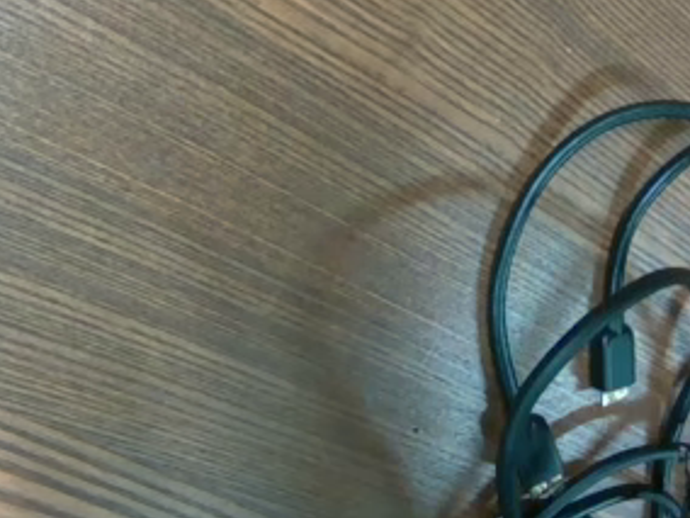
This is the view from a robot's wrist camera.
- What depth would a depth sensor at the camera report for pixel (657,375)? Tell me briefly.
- 29.3cm or so.
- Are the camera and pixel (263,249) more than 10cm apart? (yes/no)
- Yes.
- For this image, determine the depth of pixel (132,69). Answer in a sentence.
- It's 19.5cm away.
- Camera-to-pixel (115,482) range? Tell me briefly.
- 22.2cm from the camera.
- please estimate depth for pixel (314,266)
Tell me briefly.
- 22.9cm.
